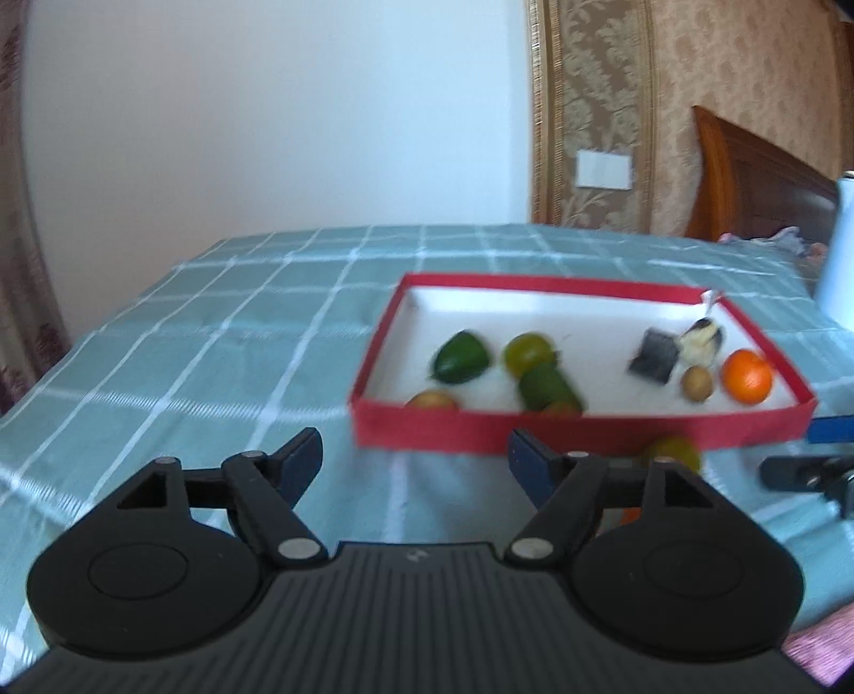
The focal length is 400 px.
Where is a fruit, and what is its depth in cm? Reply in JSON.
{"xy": [464, 357], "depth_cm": 24.9}
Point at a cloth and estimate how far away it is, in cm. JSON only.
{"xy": [241, 350], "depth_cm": 31.1}
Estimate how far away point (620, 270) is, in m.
0.470
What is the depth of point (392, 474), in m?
0.198
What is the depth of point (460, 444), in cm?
20.2
